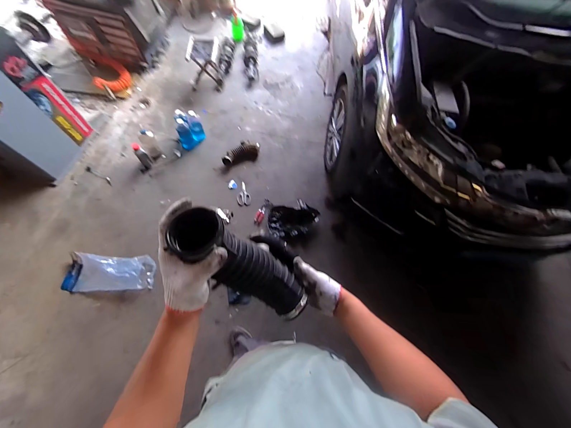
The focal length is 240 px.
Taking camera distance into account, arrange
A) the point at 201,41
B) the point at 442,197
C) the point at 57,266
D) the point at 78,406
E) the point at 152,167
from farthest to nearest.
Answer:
the point at 201,41 → the point at 152,167 → the point at 57,266 → the point at 78,406 → the point at 442,197

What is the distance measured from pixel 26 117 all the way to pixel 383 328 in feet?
7.10

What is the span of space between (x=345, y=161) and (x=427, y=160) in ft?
1.48

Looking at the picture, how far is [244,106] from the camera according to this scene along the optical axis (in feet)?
7.03

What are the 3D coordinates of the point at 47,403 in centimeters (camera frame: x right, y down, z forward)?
(-124.0, 98.9, 127.2)

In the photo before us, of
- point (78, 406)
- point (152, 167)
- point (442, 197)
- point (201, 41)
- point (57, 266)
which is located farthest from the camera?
point (201, 41)

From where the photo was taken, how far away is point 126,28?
201.4 cm

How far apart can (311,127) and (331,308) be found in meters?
1.80

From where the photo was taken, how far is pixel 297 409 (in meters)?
0.29

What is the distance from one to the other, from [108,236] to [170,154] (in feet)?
2.40

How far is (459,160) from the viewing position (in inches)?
42.40

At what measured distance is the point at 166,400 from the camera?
1.149 feet

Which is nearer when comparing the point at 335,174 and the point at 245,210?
the point at 335,174

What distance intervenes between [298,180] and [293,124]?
2.166ft

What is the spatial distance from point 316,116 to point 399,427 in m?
2.14

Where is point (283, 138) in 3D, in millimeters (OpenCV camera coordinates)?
(-20, -641, 2071)

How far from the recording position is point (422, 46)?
122.8 cm

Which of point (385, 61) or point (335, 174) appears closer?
point (385, 61)

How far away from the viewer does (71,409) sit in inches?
50.91

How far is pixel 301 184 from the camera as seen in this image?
171.9 centimetres

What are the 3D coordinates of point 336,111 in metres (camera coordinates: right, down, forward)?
(0.364, -0.734, 1.748)

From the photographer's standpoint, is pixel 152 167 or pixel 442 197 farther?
pixel 152 167

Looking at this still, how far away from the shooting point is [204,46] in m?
2.09
